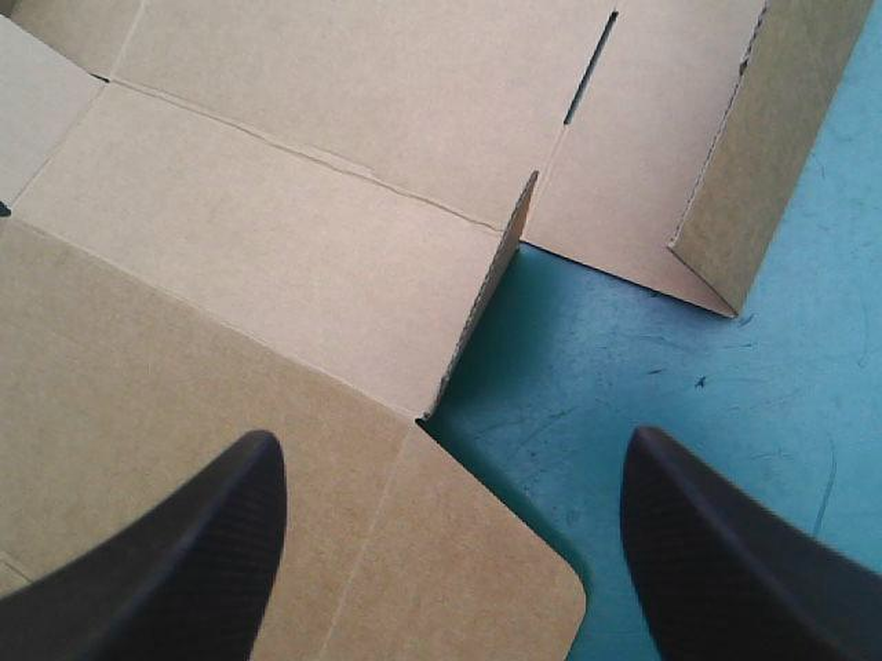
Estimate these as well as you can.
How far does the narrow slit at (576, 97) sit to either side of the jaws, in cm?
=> right by 6.5 cm
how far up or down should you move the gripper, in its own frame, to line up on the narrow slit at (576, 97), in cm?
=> up by 4.7 cm
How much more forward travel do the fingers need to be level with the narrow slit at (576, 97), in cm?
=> 24.5 cm
